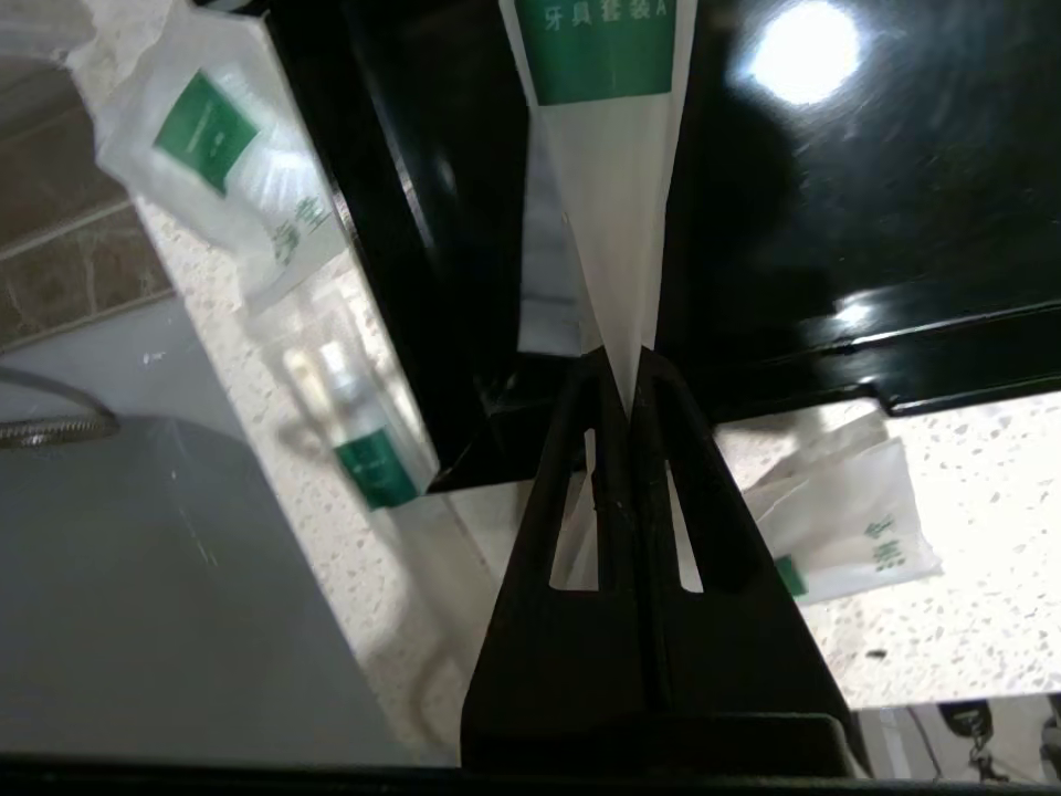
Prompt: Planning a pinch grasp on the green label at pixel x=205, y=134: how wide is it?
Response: 25 mm, roughly.

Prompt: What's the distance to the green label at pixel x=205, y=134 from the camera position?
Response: Somewhere near 217 mm.

